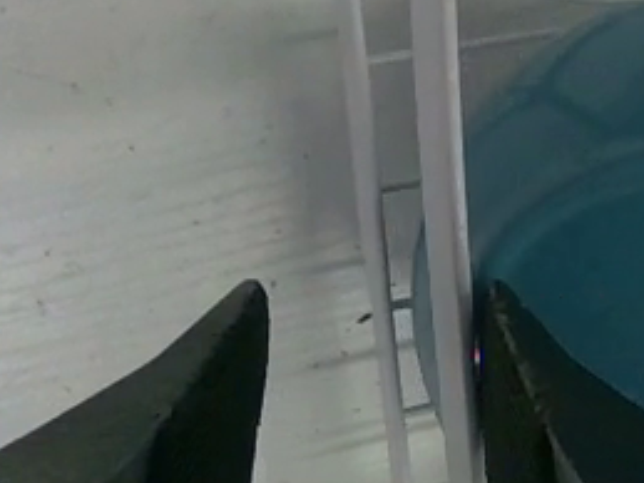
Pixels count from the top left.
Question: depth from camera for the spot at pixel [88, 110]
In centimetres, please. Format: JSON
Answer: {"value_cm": 22.5}

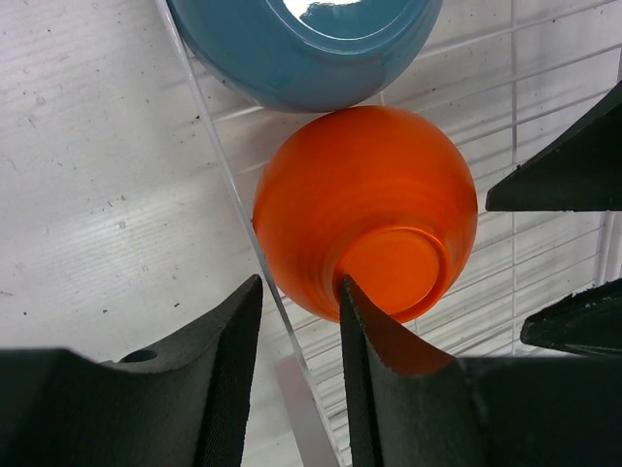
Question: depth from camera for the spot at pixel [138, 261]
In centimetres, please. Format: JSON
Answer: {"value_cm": 23.0}

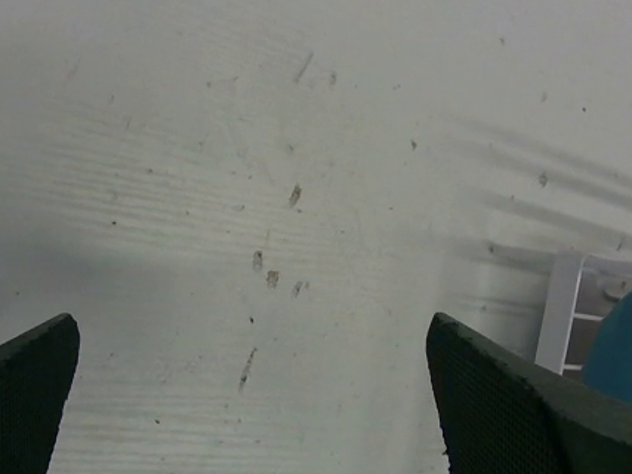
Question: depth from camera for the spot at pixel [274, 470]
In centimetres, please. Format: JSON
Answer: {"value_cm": 26.0}

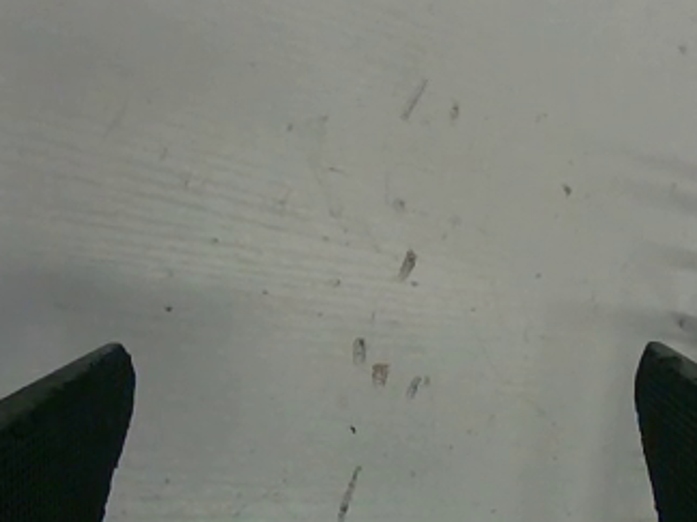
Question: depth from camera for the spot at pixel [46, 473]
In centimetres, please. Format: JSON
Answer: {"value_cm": 12.1}

